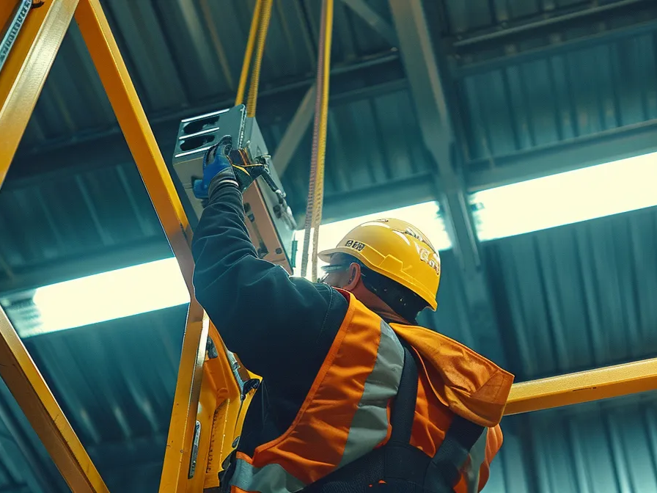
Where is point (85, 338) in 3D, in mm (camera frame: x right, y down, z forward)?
(-2094, 793, 6609)

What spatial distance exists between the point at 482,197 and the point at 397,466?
3.72 m

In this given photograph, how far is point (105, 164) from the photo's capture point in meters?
5.51

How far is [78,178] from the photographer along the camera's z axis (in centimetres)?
572

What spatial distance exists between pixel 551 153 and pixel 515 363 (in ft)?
7.05

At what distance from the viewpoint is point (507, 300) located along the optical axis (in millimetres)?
6486

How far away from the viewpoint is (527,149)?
565 centimetres

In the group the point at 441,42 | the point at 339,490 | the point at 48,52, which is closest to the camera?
the point at 48,52

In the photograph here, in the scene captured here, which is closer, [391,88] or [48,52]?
[48,52]

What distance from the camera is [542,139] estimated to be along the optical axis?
5674mm

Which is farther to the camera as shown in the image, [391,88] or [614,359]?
[614,359]

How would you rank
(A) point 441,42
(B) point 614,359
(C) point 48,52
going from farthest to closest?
(B) point 614,359 > (A) point 441,42 > (C) point 48,52

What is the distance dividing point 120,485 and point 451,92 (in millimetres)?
4726

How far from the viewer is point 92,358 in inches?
265

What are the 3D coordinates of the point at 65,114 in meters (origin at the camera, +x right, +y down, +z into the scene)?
(-1.90, -0.95, 5.53)

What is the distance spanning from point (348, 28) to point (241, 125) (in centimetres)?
261

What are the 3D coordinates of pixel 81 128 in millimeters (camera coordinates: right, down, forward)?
(-1808, -863, 5622)

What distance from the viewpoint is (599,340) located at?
22.0 feet

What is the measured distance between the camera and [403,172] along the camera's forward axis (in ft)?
19.0

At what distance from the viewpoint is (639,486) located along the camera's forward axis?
618 cm

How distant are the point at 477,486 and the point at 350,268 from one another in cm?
96

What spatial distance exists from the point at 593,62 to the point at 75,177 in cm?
384
